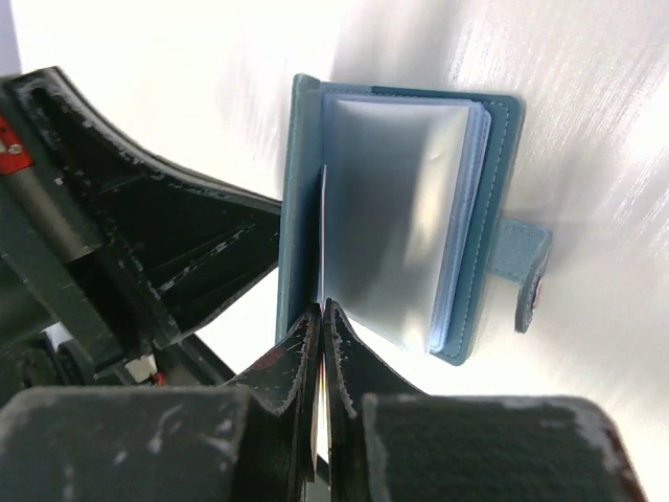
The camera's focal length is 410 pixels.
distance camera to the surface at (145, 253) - 14.7 cm
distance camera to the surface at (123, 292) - 13.9 cm
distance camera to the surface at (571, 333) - 13.7 cm
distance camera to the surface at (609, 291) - 12.6 cm
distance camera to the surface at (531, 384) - 15.1 cm
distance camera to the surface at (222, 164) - 23.9 cm
